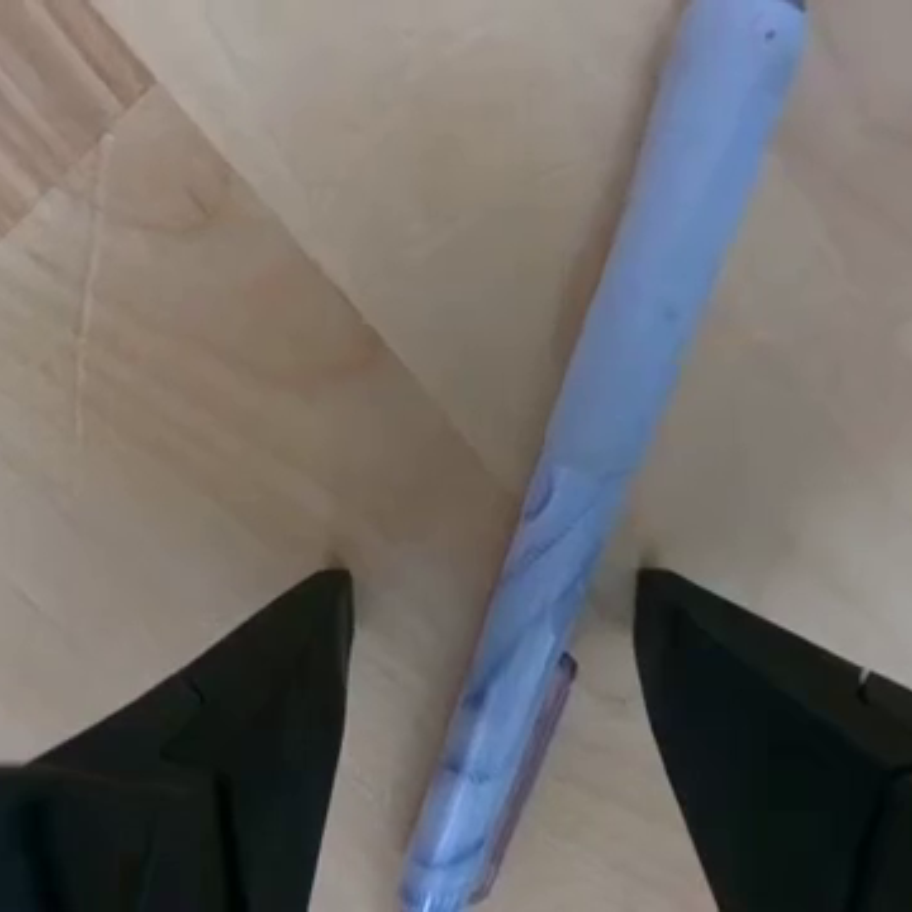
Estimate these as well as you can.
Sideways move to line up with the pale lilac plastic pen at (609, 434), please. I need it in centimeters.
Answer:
1.3 right
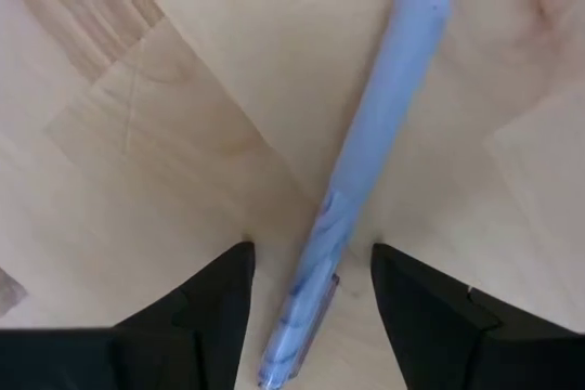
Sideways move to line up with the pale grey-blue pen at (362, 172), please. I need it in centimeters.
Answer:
1.2 right
